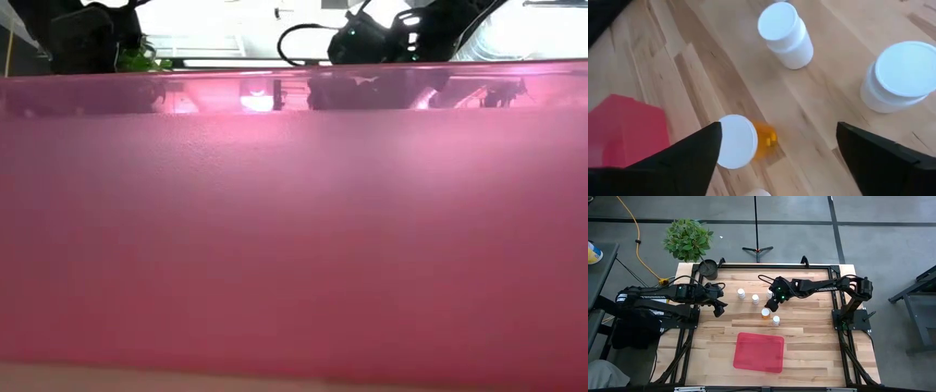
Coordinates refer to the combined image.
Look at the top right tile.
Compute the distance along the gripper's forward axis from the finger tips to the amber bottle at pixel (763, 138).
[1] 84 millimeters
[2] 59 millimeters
[2]
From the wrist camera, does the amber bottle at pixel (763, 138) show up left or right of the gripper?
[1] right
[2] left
[2]
